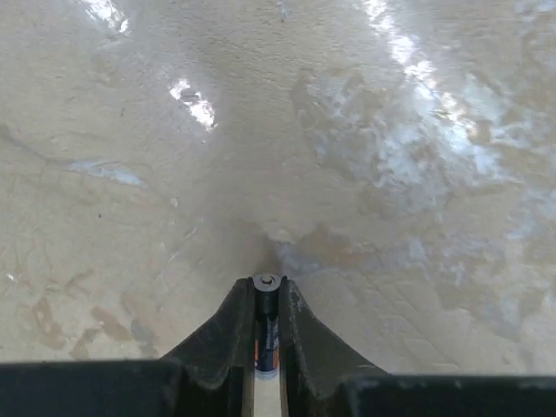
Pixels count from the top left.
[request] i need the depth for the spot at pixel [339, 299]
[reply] About 16.3 cm.
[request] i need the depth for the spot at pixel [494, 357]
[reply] About 17.5 cm.
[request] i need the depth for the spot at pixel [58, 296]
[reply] About 16.4 cm.
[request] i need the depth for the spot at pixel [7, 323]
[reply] About 16.9 cm.
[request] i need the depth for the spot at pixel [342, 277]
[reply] About 15.9 cm.
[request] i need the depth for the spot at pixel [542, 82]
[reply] About 12.9 cm.
